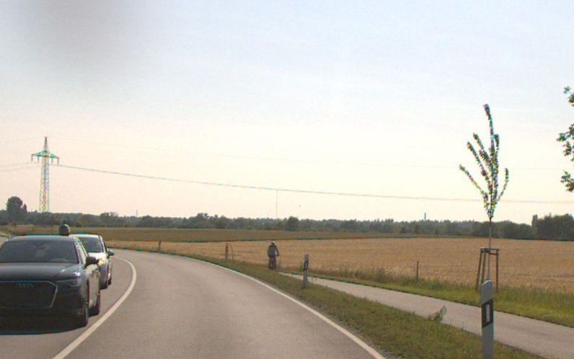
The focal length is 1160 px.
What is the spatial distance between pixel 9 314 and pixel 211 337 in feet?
12.8

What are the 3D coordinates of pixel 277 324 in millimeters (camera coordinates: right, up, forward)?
(-153, -2339, 19533)

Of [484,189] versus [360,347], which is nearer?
[360,347]

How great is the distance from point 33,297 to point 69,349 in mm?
3710

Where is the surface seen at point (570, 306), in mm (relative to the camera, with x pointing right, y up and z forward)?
(7318, -3134, 29883)

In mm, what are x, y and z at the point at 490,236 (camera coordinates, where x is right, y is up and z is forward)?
(7222, -1916, 41155)

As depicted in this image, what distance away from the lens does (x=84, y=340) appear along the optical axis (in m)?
16.4

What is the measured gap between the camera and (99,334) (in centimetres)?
1766

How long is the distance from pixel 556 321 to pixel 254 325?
30.3ft

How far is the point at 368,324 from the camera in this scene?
2005cm

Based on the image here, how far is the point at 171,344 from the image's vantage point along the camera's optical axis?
1576 centimetres

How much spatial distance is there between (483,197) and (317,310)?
18.6m

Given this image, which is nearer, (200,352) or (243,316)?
(200,352)

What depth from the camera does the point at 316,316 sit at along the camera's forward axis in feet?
71.6

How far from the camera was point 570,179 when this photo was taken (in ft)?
107

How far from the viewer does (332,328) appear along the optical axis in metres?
18.8

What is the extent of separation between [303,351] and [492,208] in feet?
88.6

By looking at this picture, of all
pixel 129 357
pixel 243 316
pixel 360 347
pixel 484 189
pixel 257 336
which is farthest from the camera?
pixel 484 189

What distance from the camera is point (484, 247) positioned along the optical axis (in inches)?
1608

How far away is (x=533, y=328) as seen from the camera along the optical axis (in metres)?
23.2

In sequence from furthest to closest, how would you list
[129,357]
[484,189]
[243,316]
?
[484,189]
[243,316]
[129,357]

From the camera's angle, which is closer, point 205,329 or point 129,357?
point 129,357

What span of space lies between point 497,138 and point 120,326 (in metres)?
25.0
